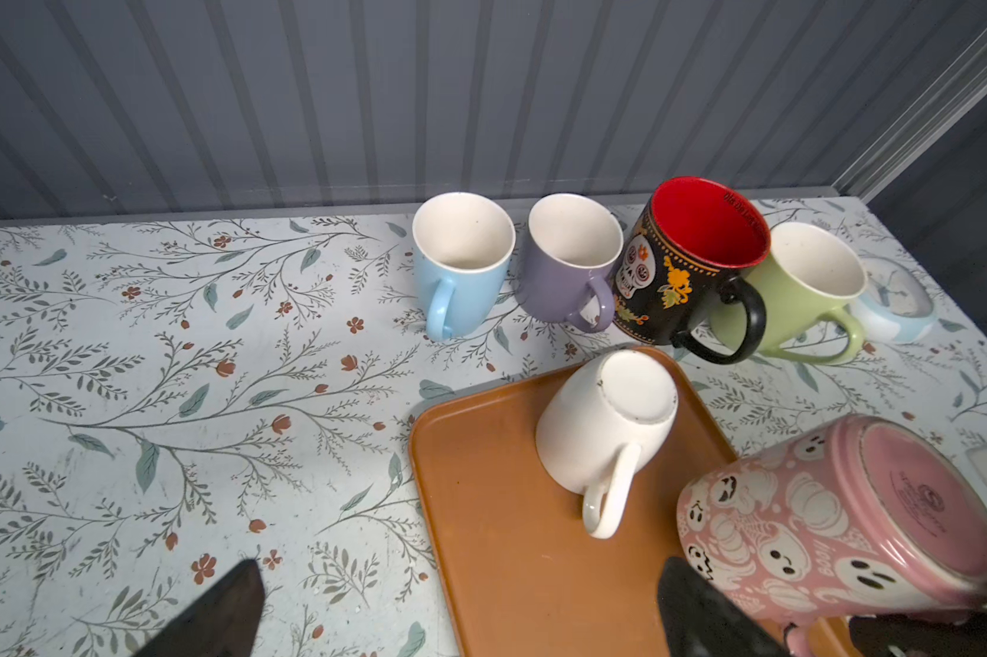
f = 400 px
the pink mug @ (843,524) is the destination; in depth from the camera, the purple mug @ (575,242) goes closer
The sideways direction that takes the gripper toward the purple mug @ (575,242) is right.
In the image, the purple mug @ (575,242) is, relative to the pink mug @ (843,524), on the left.
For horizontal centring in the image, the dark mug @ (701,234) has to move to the left.
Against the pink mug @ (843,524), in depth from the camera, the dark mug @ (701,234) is farther.
